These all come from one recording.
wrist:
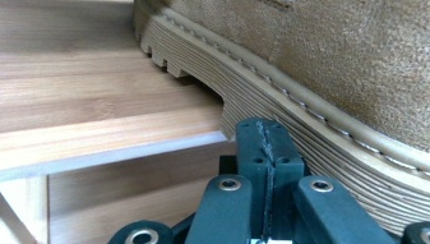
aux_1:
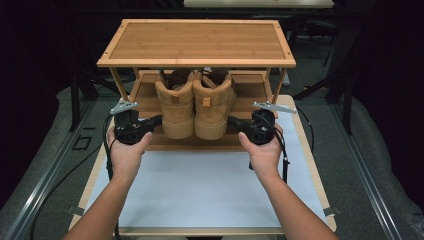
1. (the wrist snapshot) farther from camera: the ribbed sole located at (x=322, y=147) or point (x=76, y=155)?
point (x=76, y=155)
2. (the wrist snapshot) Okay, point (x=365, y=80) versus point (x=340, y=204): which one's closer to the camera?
point (x=340, y=204)
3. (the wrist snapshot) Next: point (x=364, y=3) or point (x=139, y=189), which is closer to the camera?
point (x=364, y=3)
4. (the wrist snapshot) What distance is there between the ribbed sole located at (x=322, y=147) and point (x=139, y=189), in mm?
269 mm
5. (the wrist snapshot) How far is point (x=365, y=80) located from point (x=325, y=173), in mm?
34 mm
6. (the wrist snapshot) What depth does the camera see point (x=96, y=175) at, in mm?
324 mm
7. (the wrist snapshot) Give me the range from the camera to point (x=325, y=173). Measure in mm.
93 mm
